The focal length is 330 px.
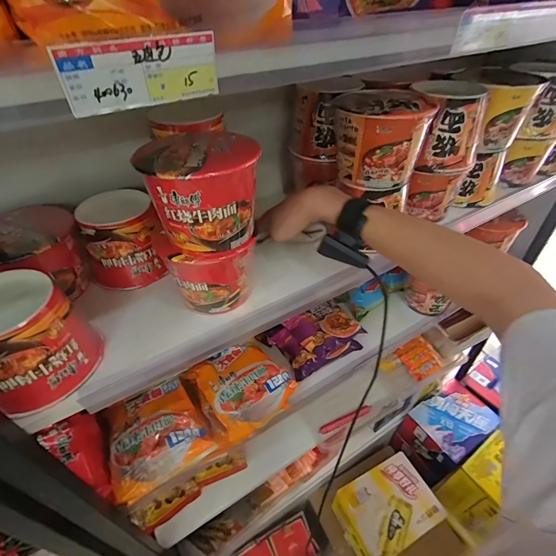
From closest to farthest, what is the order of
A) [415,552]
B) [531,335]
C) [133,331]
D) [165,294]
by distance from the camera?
1. [531,335]
2. [133,331]
3. [165,294]
4. [415,552]

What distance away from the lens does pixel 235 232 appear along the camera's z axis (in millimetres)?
370

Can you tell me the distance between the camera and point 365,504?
3.300 ft

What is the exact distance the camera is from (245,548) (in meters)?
1.061

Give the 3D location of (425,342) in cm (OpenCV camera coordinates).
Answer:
(48.7, 21.5, 108.4)

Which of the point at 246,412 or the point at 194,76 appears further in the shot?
the point at 246,412

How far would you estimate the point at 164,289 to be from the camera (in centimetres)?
48.9

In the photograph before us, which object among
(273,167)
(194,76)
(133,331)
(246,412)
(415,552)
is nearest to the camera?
(194,76)

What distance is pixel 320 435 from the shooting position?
0.879 m

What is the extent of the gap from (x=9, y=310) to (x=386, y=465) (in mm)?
1122

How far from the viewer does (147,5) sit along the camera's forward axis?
8.40 inches

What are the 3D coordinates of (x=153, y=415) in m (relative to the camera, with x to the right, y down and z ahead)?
(-0.213, 0.237, 0.564)

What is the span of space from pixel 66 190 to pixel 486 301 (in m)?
0.593

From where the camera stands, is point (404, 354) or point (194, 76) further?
point (404, 354)

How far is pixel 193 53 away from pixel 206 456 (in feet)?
1.849

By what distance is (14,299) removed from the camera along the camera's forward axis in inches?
13.44

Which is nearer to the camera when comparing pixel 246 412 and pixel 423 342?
pixel 246 412

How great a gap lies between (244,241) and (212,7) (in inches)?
8.70

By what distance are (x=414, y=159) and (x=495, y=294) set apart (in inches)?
9.44

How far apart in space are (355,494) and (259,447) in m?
0.394

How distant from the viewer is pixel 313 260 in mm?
529

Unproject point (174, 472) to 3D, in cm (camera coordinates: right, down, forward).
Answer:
(-17.1, 31.9, 54.0)

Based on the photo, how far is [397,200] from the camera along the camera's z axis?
51.4 cm
